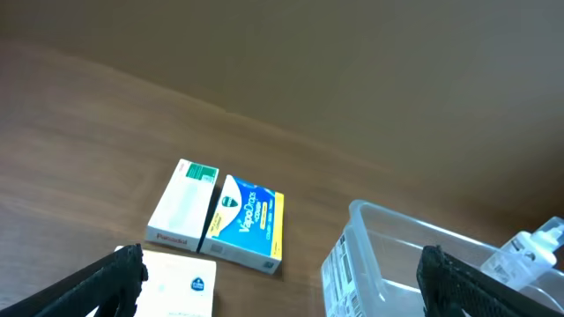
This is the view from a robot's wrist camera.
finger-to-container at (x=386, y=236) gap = 9.8 inches
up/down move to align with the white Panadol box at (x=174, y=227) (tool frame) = down 4.1 inches
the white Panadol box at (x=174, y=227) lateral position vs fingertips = left 4.0 inches
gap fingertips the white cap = 12.4 inches
